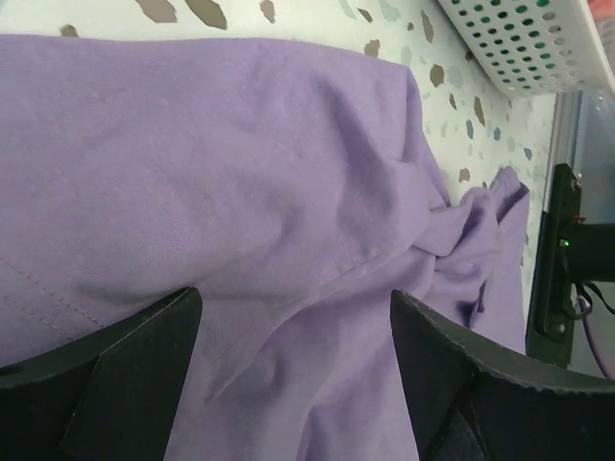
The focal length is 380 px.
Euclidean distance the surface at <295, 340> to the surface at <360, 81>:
0.132 m
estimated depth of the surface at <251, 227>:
0.157 m
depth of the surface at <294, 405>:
0.171 m
